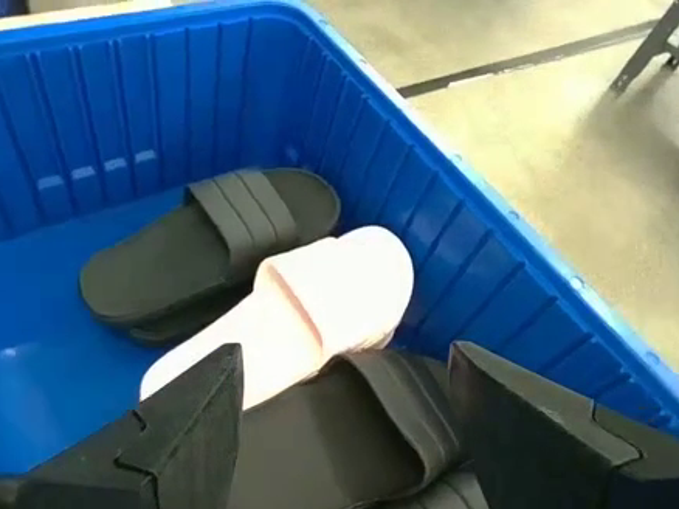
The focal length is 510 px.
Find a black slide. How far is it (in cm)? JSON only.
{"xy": [349, 441], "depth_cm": 34.7}
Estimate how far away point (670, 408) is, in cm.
30.4
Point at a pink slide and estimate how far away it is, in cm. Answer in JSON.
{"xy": [321, 309], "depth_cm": 37.7}
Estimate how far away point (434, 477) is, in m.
0.333
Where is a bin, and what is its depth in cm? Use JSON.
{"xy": [19, 140], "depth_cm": 43.6}
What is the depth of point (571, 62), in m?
2.664
